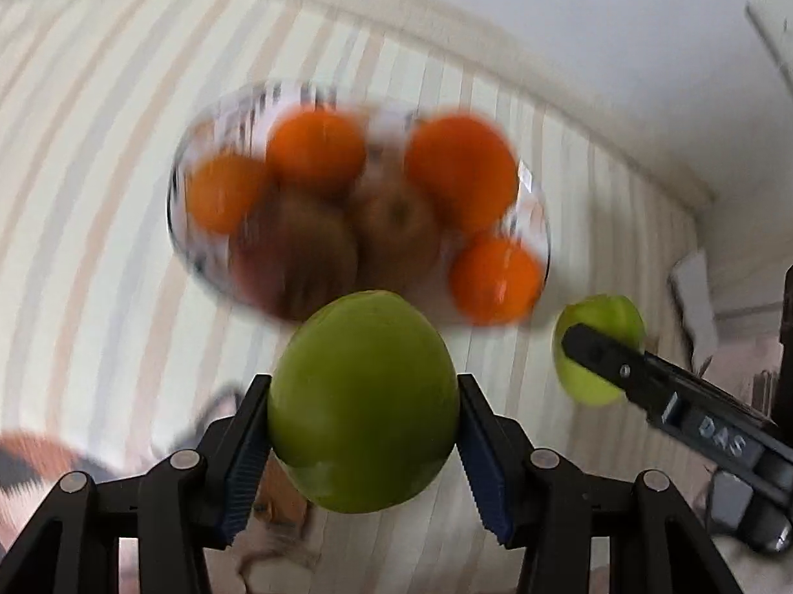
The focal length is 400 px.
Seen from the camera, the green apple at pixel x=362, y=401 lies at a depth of 8.9 cm.
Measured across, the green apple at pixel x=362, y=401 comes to 5.2 cm.
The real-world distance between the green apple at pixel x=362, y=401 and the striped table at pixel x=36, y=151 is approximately 30.0 cm.
